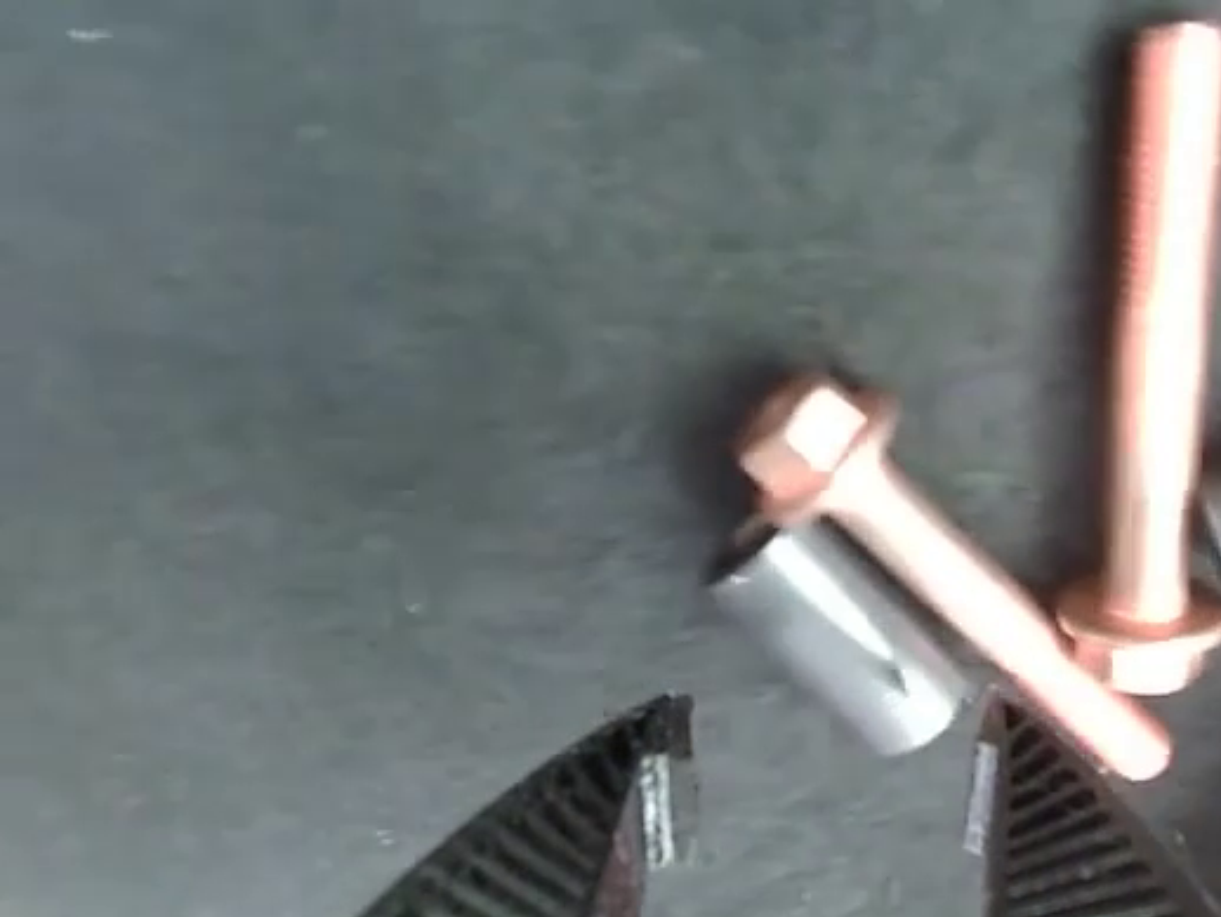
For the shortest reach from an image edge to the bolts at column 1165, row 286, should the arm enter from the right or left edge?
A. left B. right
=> B
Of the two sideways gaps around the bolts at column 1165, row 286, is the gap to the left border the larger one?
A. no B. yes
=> B
